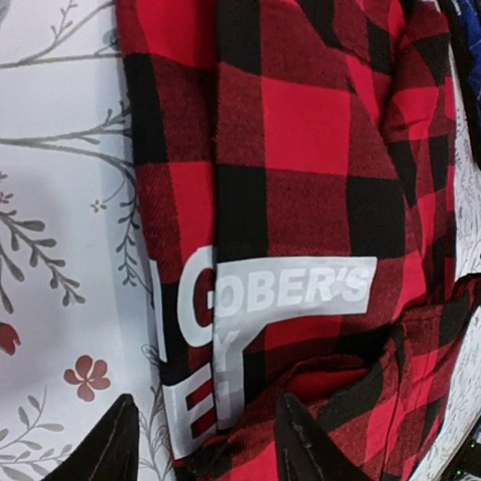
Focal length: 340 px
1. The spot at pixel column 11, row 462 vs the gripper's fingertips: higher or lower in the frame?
lower
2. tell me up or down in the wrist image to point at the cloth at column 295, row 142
up
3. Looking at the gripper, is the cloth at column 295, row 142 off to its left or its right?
right
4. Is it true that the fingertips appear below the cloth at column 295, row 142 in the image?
yes
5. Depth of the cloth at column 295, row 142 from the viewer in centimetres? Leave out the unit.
12.6
